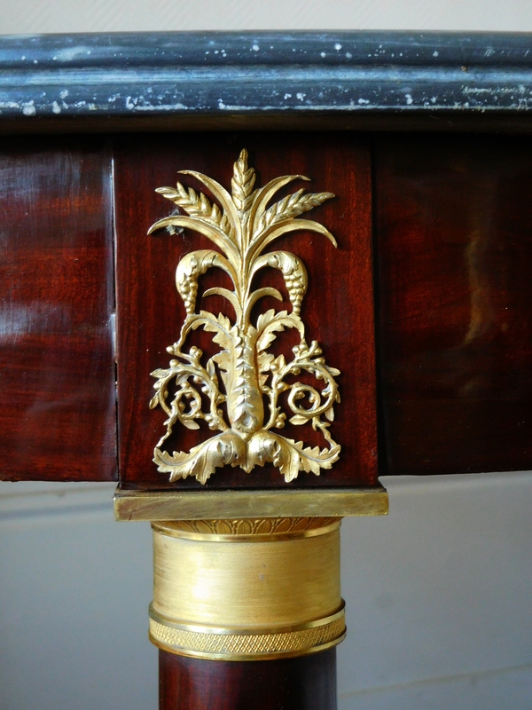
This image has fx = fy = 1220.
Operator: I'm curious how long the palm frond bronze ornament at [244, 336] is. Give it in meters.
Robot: Probably 0.099 meters.
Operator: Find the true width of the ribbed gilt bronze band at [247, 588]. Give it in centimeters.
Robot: The ribbed gilt bronze band at [247, 588]: about 6.0 centimeters.
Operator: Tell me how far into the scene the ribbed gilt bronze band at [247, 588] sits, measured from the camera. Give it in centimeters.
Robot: Its depth is about 39.5 centimeters.
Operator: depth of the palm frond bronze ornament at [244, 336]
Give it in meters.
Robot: 0.381 meters, roughly.
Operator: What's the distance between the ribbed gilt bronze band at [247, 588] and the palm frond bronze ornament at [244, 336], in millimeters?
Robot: Just about 82 millimeters.
